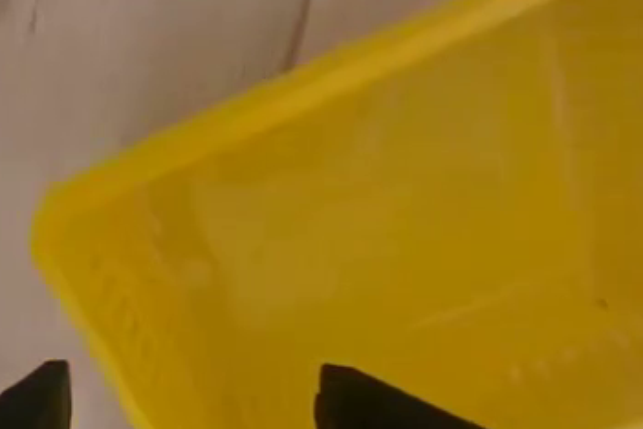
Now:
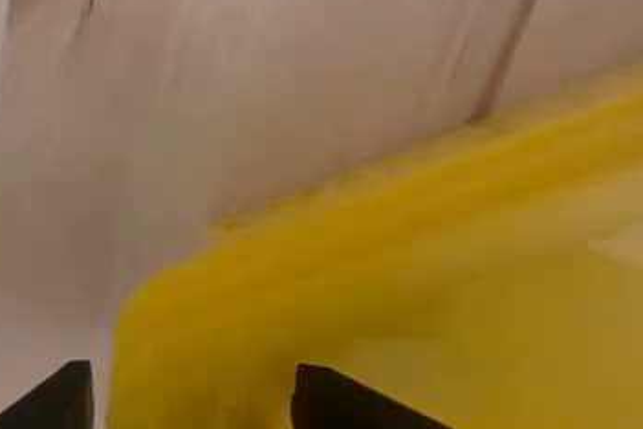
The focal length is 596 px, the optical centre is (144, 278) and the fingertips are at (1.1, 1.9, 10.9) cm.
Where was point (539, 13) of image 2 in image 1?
[313, 6]
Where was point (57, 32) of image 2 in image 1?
[15, 40]
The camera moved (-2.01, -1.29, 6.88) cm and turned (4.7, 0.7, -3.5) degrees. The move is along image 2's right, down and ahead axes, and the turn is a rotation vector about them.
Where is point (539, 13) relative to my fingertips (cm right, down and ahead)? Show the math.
Match in image 1: (313, 6)
Lens distortion: small
With the camera's turn undone = (313, 6) rotated by (-4.7, -0.7, 3.5) degrees = (314, 74)
Parallax in x = 314 − 539 = -225 px
Pixels from centre = 314 − 144 = 170 px
Depth = (focal length × move right − pixels from centre × move ahead) ÷ parallax = (596 × (-2.01) − 170 × 6.88) ÷ (-225) = (-1197.96 − 1169.6) ÷ (-225) = -2367.56 ÷ (-225) = 10.5 cm
Right of the camera = (x − centre x) × depth ÷ focal length = (539 − 144) × 10.5 ÷ 596 = 7.0 cm
Down from the camera = (y − centre y) × depth ÷ focal length = (13 − 278) × 10.5 ÷ 596 = -4.7 cm
From the fingertips = (right, down, depth) − fingertips = (7.0, -4.7, 10.5) − (1.1, 1.9, 10.9) = (5.9, -6.6, -0.4) cm
Between the fingers? no
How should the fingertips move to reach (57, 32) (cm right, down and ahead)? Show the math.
Match in image 1: (15, 40)
Lens distortion: small
With the camera's turn undone = (15, 40) rotated by (-4.7, -0.7, 3.5) degrees = (24, 87)
Parallax in y = 87 − 32 = 55 px
Pixels from centre = 87 − 278 = -191 px
Depth = (focal length × move down − pixels from centre × move ahead) ÷ parallax = (596 × (-1.29) − (-191) × 6.88) ÷ 55 = (-768.84 − (-1314.08)) ÷ 55 = 545.24 ÷ 55 = 9.9 cm
Right of the camera = (x − centre x) × depth ÷ focal length = (57 − 144) × 9.9 ÷ 596 = -1.4 cm
Down from the camera = (y − centre y) × depth ÷ focal length = (32 − 278) × 9.9 ÷ 596 = -4.1 cm
From the fingertips = (right, down, depth) − fingertips = (-1.4, -4.1, 9.9) − (1.1, 1.9, 10.9) = (-2.5, -6.0, -1.0) cm
Between the fingers? no
